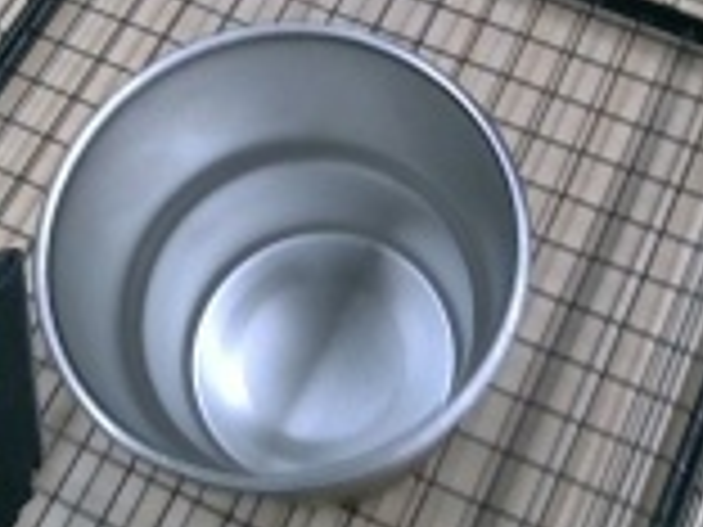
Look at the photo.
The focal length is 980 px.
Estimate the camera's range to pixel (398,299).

about 244 millimeters

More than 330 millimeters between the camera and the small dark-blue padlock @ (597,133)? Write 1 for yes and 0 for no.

not visible

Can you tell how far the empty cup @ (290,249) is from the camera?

about 248 millimeters

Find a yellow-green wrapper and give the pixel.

yellow-green wrapper not visible

